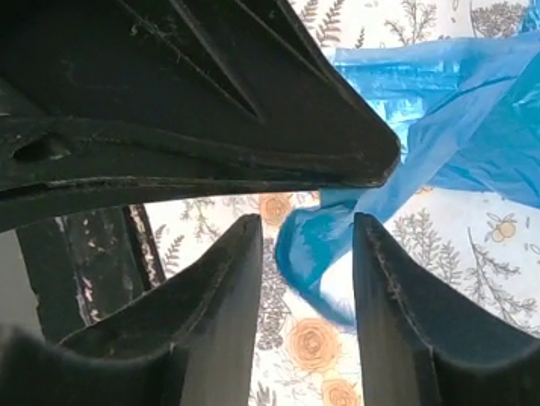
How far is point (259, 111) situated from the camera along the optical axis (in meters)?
0.120

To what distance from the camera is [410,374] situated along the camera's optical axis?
65mm

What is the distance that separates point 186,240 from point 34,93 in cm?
40.0

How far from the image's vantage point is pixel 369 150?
13.1cm

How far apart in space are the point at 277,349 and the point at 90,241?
20.2cm

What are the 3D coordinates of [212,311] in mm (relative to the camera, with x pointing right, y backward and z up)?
(-8, -89, -15)

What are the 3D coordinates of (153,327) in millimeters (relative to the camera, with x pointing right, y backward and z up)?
(-15, -82, -16)

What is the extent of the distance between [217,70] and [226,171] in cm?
2.0

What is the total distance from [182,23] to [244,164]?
2.9 centimetres

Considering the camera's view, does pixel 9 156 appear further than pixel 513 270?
No

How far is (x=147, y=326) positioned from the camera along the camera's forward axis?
0.083 m

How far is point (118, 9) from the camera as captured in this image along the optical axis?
4.52 inches

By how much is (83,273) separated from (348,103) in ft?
1.523

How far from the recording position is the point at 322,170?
126 millimetres

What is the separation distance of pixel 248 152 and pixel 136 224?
1.414ft

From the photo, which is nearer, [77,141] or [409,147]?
[77,141]

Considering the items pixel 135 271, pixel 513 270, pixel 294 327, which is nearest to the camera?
pixel 513 270

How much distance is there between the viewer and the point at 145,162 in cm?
10.9

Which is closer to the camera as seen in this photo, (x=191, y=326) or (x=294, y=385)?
(x=191, y=326)

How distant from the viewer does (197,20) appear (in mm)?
122

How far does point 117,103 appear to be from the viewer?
109mm

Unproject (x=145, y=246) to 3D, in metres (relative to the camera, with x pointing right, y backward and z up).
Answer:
(-0.107, -0.529, -0.036)

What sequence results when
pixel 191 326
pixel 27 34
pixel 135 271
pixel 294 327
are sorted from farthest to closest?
pixel 135 271
pixel 294 327
pixel 27 34
pixel 191 326
